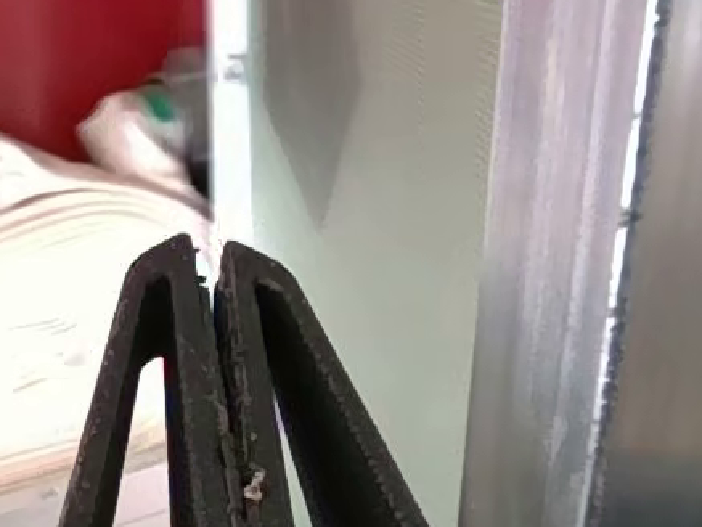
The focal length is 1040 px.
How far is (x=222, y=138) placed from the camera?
636 mm

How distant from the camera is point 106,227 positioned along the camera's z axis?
662mm

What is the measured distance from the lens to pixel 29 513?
64.8cm

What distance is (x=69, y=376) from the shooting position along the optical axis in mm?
675

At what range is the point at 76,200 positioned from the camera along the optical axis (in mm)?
650

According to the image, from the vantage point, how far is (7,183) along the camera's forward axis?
0.632 m

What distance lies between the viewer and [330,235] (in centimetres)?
54.7

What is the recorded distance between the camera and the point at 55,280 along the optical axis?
65.5cm

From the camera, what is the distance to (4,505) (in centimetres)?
64.0

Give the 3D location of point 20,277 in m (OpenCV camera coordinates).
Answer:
(-0.209, 0.008, 0.640)

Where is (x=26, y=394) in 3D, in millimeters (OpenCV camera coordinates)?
(-213, 86, 664)
